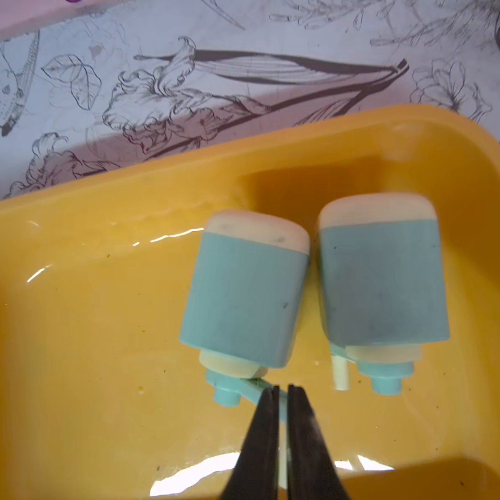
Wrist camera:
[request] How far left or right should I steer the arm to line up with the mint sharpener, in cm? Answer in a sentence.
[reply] Centering the tool tip on the mint sharpener calls for a sideways translation of 1.8 centimeters to the left.
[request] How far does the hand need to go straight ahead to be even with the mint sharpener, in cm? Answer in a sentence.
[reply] Depth-wise, along the approach, the mint sharpener lies in front of the fingers by 4.2 centimeters.
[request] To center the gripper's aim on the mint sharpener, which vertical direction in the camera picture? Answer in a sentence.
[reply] In the gripper's camera frame, the direction toward the mint sharpener is up.
